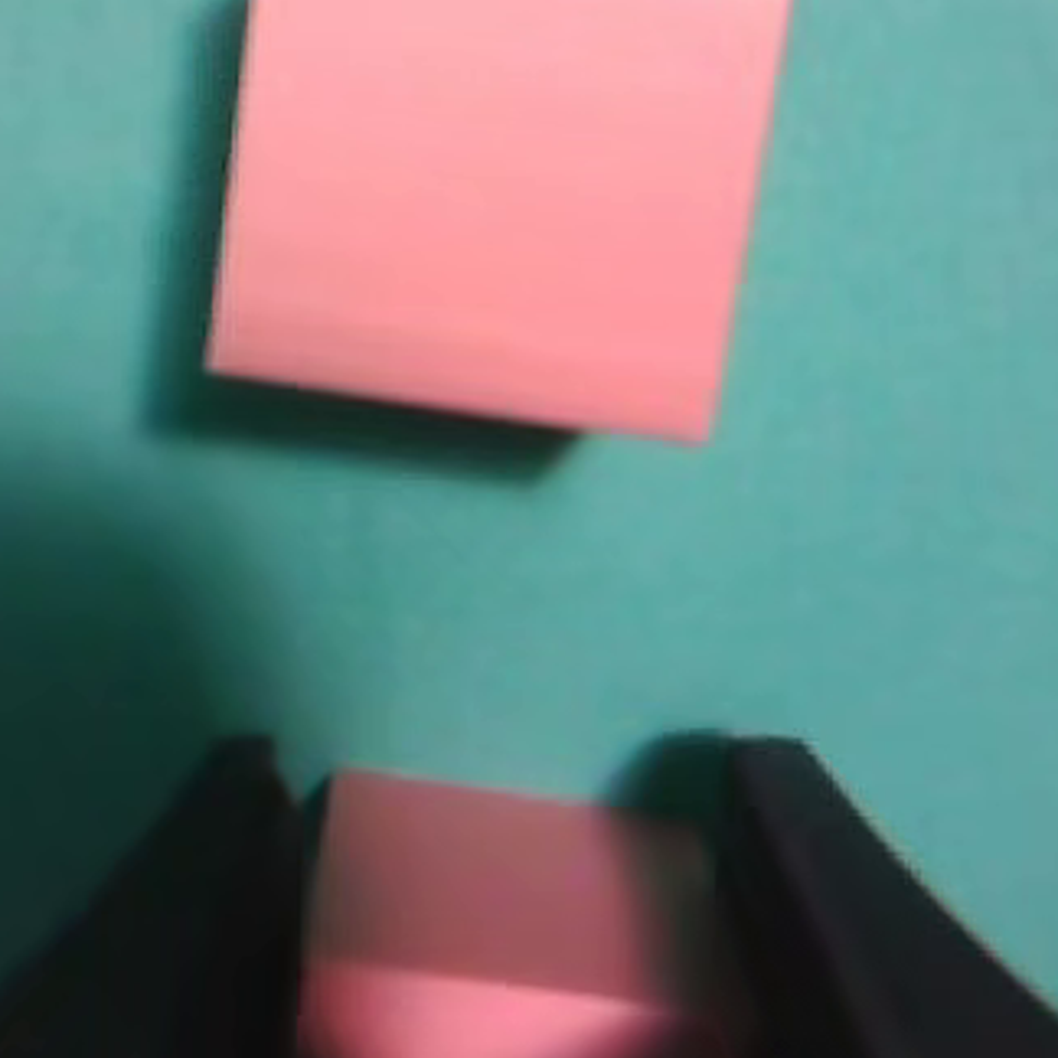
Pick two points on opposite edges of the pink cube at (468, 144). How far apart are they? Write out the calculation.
True span ≈ 2.9 cm
Opposite edges: (240, 108), (752, 190)
Span in the image = sqrt((752 - 240)^2 + (190 - 108)^2) = 519 px
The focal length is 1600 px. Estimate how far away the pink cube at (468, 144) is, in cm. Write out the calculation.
Depth = focal length * true span / span in the image = 1600 * 2.9 / 519 = 8.9 cm
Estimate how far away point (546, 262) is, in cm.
9.2
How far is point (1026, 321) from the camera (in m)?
0.125
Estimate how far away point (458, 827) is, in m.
0.121
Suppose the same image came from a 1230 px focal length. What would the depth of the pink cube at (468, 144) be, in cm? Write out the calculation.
Depth = focal length * true span / span in the image = 1230 * 2.9 / 519 = 6.9 cm
